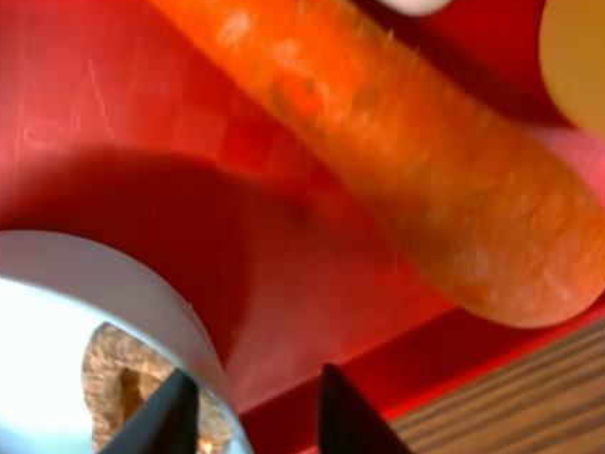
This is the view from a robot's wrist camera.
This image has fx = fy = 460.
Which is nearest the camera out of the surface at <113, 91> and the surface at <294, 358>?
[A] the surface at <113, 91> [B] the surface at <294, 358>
A
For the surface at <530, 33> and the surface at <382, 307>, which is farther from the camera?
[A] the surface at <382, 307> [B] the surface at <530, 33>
A
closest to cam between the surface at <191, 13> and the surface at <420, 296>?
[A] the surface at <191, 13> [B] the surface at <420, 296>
A
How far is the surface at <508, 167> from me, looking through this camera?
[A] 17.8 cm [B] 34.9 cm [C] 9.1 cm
C
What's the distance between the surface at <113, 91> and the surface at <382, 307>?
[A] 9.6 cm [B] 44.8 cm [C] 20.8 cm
A
